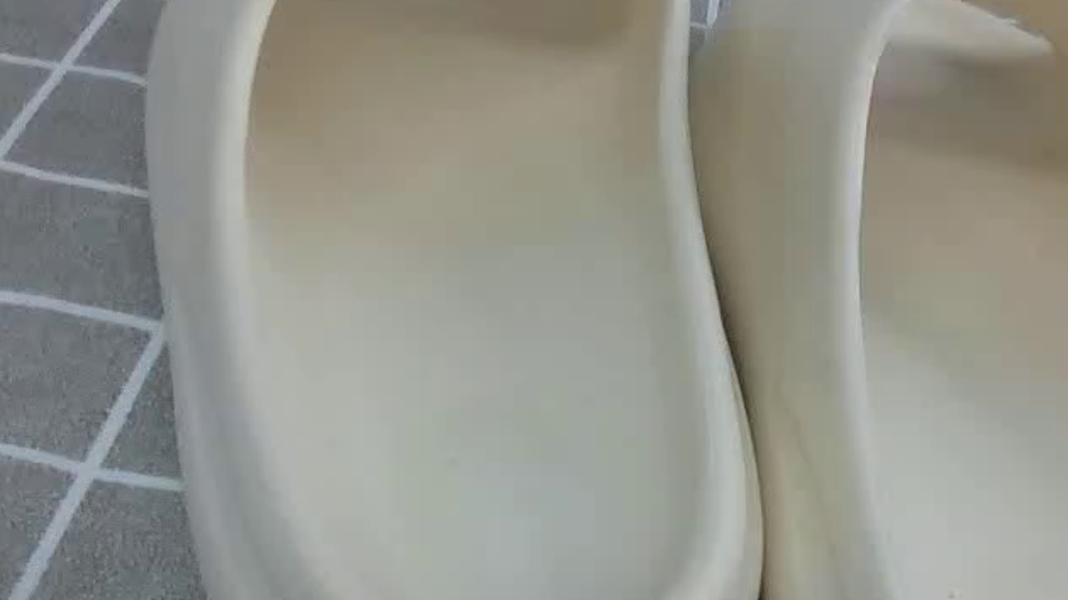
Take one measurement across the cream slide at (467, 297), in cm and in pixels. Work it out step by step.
True size ≈ 9.1 cm
Endpoints: (171, 337), (707, 265)
Apparent size = √((707 - 171)² + (337 - 265)²) = 541 px
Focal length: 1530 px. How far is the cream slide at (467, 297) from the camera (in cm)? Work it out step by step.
Depth = focal length · true size / apparent size = 1530 · 9.1 / 541 = 25.7 cm
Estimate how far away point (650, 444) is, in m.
0.254
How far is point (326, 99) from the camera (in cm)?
29.5
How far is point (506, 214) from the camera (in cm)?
29.7
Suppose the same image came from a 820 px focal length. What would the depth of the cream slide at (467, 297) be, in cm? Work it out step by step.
Depth = focal length · true size / apparent size = 820 · 9.1 / 541 = 13.8 cm
